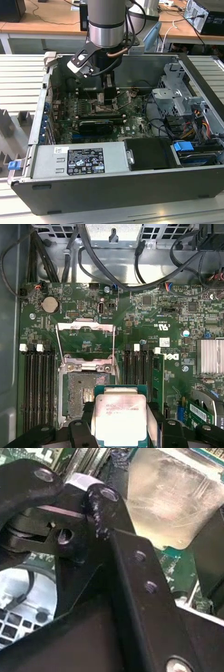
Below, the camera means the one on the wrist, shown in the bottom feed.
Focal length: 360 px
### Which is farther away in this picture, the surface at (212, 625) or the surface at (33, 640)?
The surface at (212, 625)

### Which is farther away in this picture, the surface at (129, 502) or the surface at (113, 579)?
The surface at (129, 502)

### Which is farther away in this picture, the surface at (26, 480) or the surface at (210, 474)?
The surface at (210, 474)

